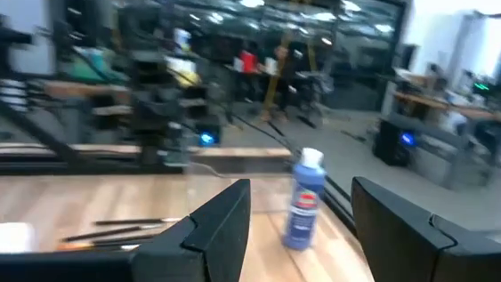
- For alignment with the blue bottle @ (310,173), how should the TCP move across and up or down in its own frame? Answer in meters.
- You'd move 0.034 m right and 0.137 m down.
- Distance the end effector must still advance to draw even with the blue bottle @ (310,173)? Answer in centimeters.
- Approx. 29.3 cm.
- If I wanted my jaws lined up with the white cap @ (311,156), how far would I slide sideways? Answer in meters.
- 0.037 m right, more or less.
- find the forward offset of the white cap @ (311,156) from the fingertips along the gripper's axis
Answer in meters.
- Around 0.304 m to go.
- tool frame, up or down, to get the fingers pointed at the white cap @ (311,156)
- Move the gripper down.
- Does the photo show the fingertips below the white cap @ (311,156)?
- Yes.
